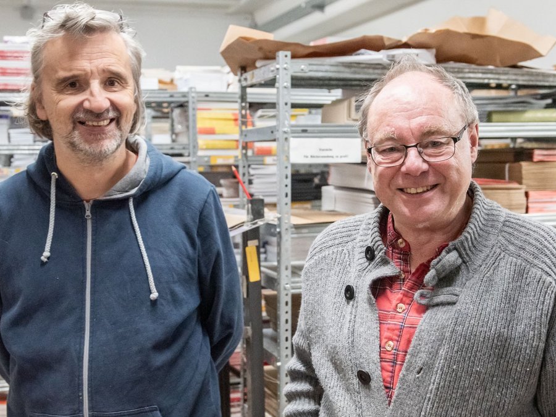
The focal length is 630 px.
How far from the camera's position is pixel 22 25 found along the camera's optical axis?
7.33m

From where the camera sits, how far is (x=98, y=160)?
1.55m

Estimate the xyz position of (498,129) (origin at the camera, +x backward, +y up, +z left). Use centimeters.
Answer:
(-261, 33, -91)

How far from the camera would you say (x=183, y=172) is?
1.71 meters

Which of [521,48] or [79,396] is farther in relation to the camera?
[521,48]

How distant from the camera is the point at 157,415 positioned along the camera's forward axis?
152cm

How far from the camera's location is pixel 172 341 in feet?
5.18

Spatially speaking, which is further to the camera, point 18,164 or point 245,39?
point 18,164

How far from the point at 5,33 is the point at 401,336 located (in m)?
7.25

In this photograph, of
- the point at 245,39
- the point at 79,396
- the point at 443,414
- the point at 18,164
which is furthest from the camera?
the point at 18,164

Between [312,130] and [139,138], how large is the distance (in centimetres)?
83

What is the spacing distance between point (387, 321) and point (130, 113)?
2.73ft

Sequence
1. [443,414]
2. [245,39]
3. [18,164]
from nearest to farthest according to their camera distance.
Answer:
[443,414]
[245,39]
[18,164]

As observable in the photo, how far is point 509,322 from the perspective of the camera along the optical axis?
3.70 feet

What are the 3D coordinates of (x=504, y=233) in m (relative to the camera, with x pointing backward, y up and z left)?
(-1.22, -0.05, -0.44)

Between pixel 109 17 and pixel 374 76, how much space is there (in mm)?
1173

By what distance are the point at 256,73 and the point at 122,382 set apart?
4.59 feet

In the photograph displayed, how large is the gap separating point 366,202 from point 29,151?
247cm

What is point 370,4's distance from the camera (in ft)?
18.7

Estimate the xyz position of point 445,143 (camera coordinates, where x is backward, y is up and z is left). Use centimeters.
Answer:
(-122, 13, -32)

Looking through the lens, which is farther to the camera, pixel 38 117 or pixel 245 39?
pixel 245 39

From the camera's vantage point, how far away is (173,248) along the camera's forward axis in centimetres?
159

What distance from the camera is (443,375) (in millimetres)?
1148
